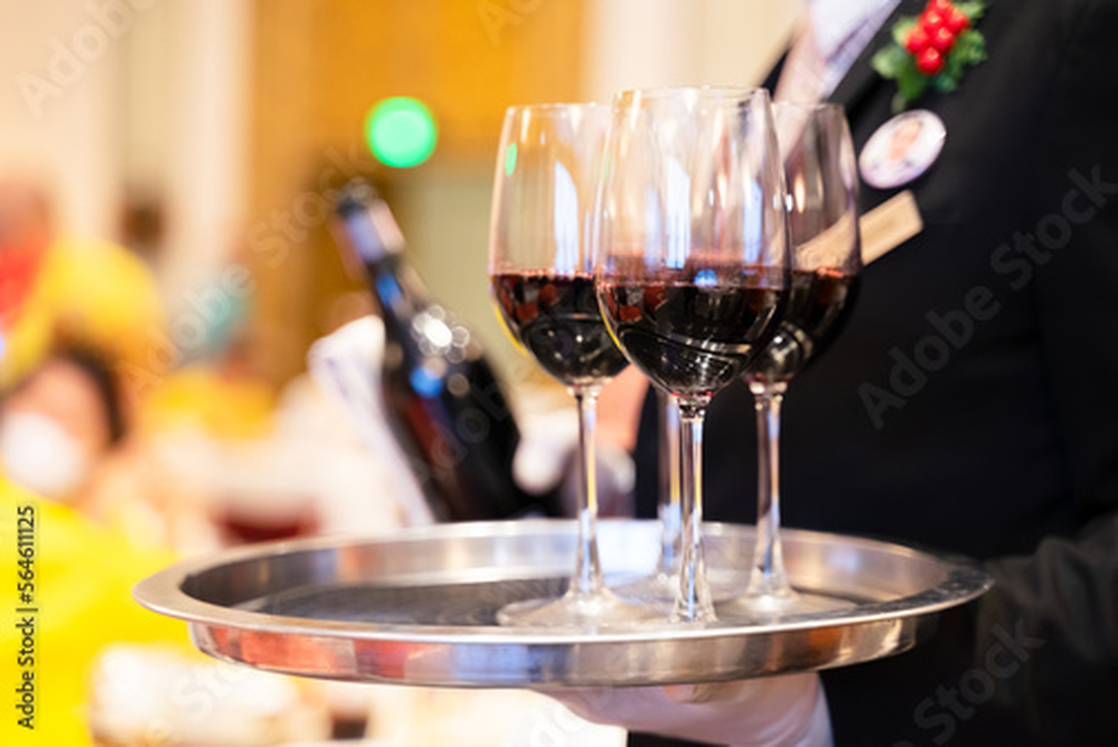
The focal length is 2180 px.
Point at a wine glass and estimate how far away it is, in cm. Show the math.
Position in the image: (689, 262)
Endpoints: (689, 620), (694, 88)
Size in pixels = √((694 − 689)² + (620 − 88)²) = 532 px
True size ≈ 20.3 cm
Depth = focal length × true size / size in pixels = 2180 × 20.3 / 532 = 83.2 cm
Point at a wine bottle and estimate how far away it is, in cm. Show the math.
Position in the image: (434, 379)
Endpoints: (349, 186), (497, 517)
Size in pixels = √((497 − 349)² + (517 − 186)²) = 363 px
True size ≈ 24.6 cm
Depth = focal length × true size / size in pixels = 2180 × 24.6 / 363 = 147.7 cm
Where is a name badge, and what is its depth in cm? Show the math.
Position in the image: (902, 148)
Endpoints: (861, 177), (940, 119)
Size in pixels = √((940 − 861)² + (177 − 119)²) = 98 px
True size ≈ 4.6 cm
Depth = focal length × true size / size in pixels = 2180 × 4.6 / 98 = 102.3 cm
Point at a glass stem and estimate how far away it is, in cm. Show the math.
Position in the image: (692, 517)
Endpoints: (692, 401), (694, 620)
Size in pixels = √((694 − 692)² + (620 − 401)²) = 219 px
True size ≈ 8.5 cm
Depth = focal length × true size / size in pixels = 2180 × 8.5 / 219 = 84.6 cm
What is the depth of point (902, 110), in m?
1.046
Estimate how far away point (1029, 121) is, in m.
0.988
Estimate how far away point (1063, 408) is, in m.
0.981
